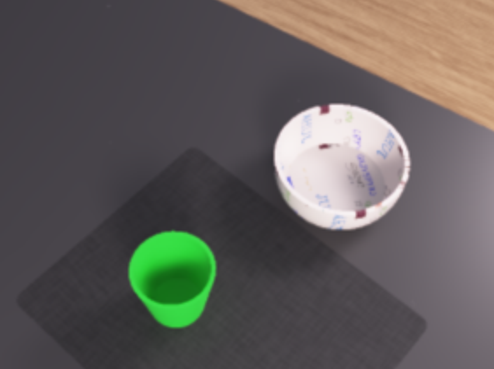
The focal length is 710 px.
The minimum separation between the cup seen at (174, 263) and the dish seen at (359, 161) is 12 cm.
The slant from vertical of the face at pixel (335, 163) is 90°.
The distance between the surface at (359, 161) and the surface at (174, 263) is 26 cm.
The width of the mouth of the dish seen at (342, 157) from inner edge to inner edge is 14 cm.
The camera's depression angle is 57°.
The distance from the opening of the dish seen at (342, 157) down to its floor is 5 cm.
